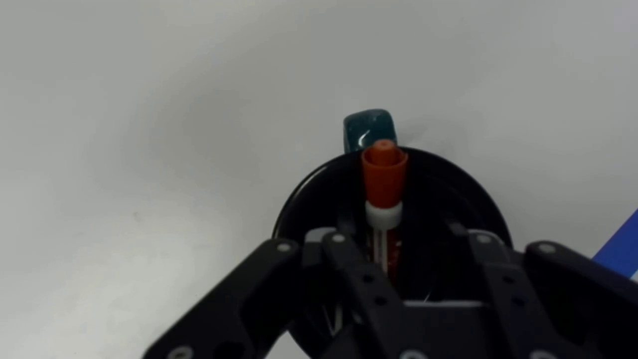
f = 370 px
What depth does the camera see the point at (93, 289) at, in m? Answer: 0.257
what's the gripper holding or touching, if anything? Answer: it seems to have its fingers around a marker, though it's hard to tell if it's gripping it.
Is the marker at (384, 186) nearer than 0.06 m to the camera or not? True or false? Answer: False.
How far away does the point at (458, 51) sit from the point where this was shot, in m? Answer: 0.274
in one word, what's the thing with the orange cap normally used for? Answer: writing
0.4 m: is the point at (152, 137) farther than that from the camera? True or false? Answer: False.
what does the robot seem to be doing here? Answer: putting a marker into a mug, or taking it out
